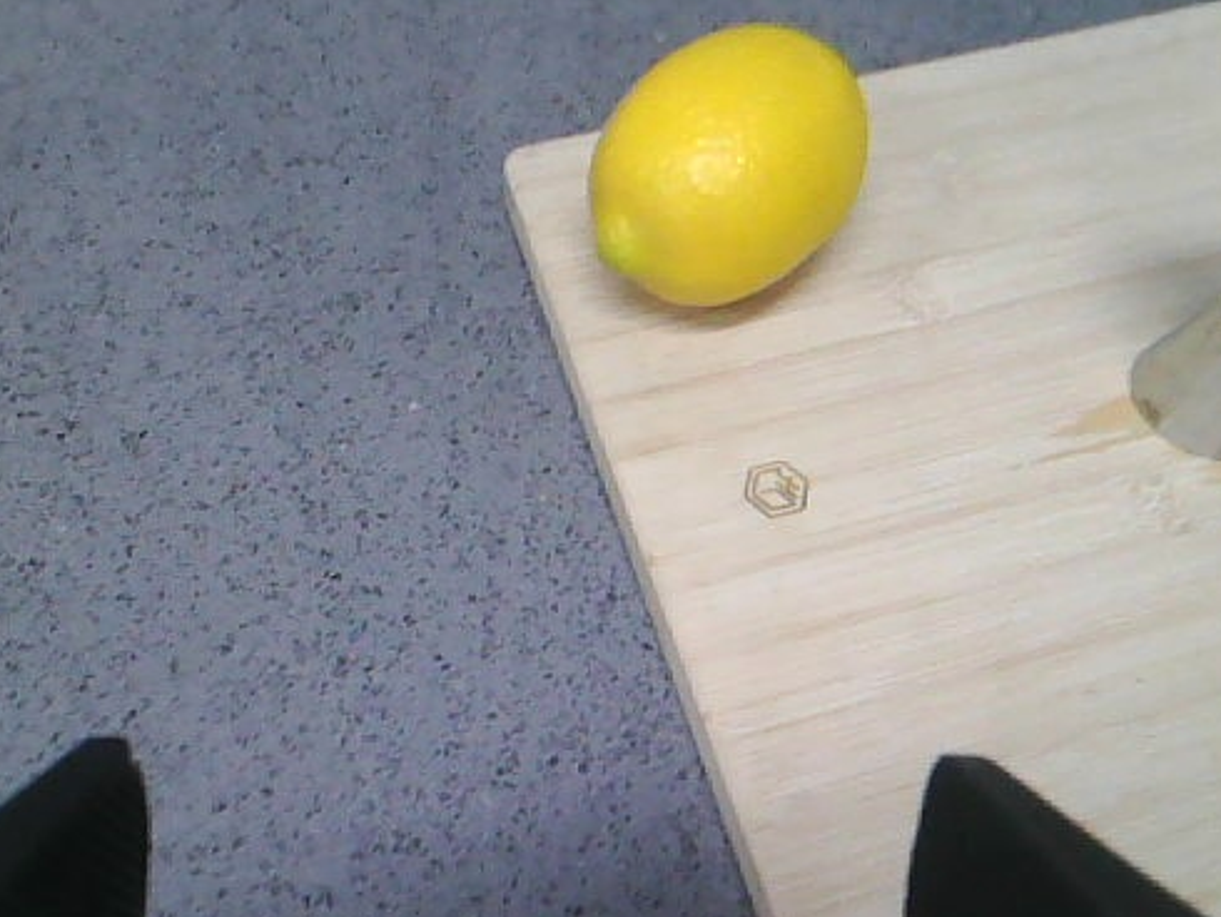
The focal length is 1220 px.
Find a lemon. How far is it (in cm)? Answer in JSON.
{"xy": [728, 158], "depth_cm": 30.5}
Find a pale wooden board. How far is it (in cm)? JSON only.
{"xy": [1012, 581], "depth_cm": 30.8}
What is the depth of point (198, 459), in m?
0.347
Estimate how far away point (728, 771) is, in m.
0.285
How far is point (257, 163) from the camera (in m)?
0.405
